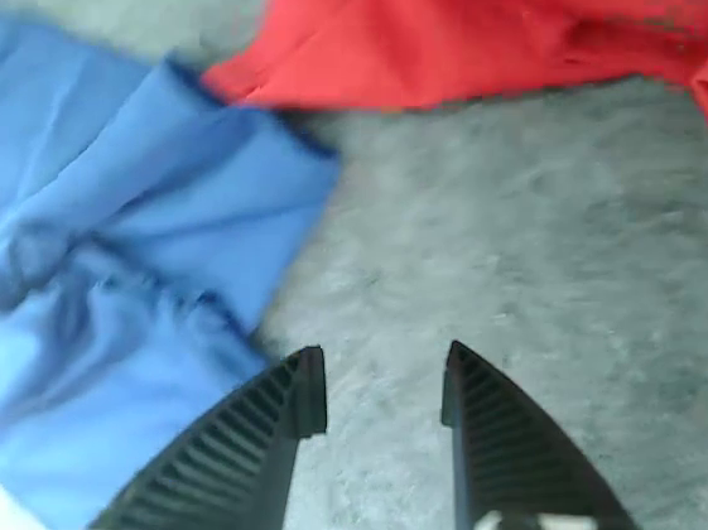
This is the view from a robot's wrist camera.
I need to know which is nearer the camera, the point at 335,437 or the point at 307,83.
the point at 307,83

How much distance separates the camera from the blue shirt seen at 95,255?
9.2 in

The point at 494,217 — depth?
9.1 in

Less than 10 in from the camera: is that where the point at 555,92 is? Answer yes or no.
yes

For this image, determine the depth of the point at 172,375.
9.4 in

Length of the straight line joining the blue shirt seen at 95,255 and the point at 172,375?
2.3 in

